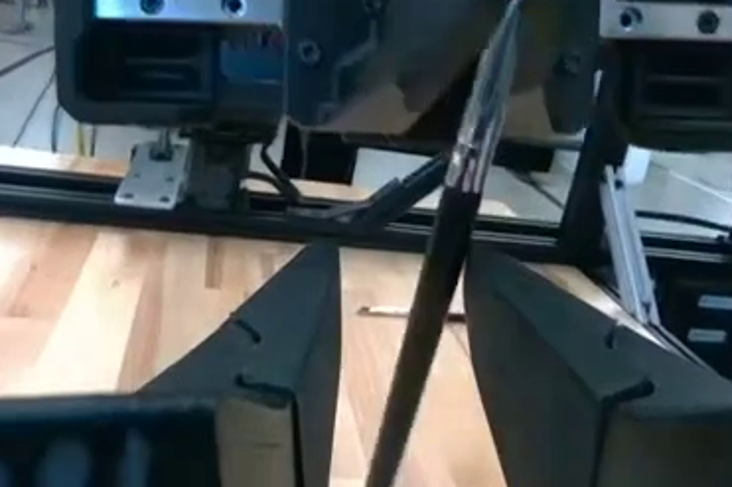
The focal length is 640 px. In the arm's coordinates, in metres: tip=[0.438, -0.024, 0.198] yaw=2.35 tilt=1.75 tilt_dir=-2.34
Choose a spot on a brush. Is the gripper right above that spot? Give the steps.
Brush: at (444, 223)
Spot straight below the gripper: (410, 279)
Offset right in the image ≈ 0.005 m
Offset up in the image ≈ 0.002 m
Image right, in the arm's axes = (cos(yaw), sin(yaw)) = (cos(2.35), sin(2.35)) = (-0.703, 0.711)
Image up, in the arm's axes = (-sin(yaw), cos(yaw)) = (-0.711, -0.703)
Move = offset right × image right + offset up × image up = 0.005 × (-0.703, 0.711) + 0.002 × (-0.711, -0.703) = (-0.005, 0.002) m
New position = tip + move = (0.438, -0.024) + (-0.005, 0.002) = (0.433, -0.022) m
Length of the move = √((-0.005)² + 0.002²) = 0.005 m
Lined up (within 0.02 m)? 0.005 < 0.02, so yes
